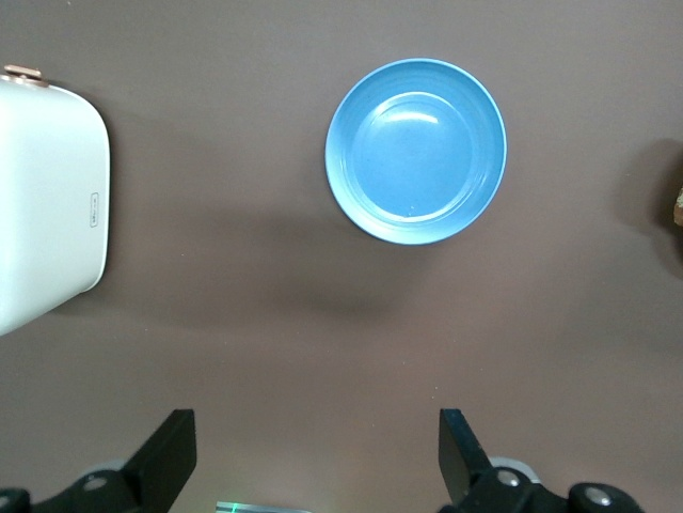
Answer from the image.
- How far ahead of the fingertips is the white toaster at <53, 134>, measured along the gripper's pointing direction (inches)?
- Approx. 8.6 inches.
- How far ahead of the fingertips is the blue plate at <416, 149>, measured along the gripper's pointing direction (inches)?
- Approx. 12.6 inches.
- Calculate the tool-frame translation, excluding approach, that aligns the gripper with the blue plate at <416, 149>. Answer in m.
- 0.091 metres to the right, 0.162 metres up.
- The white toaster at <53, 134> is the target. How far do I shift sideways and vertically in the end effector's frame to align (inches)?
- 9.9 inches to the left, 6.2 inches up.
